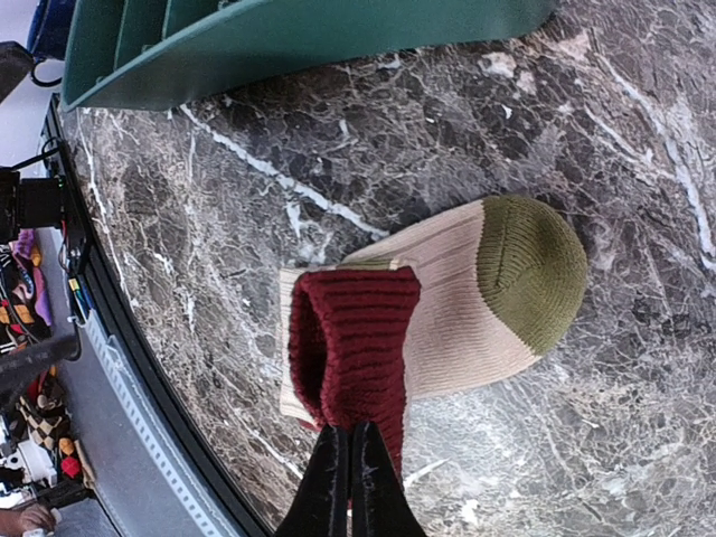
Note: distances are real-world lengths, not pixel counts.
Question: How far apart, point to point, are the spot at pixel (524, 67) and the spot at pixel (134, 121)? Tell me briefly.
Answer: Roughly 0.315 meters in a straight line.

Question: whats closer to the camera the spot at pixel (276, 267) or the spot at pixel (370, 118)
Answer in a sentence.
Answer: I'd say the spot at pixel (370, 118).

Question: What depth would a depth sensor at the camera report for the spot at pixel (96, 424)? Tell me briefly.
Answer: Roughly 0.435 meters.

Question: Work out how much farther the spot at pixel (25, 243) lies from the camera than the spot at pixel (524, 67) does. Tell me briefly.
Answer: Roughly 0.331 meters.

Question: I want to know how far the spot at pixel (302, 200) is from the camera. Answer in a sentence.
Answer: It's roughly 0.205 meters from the lens.

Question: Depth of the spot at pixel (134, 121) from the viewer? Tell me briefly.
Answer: Around 0.294 meters.

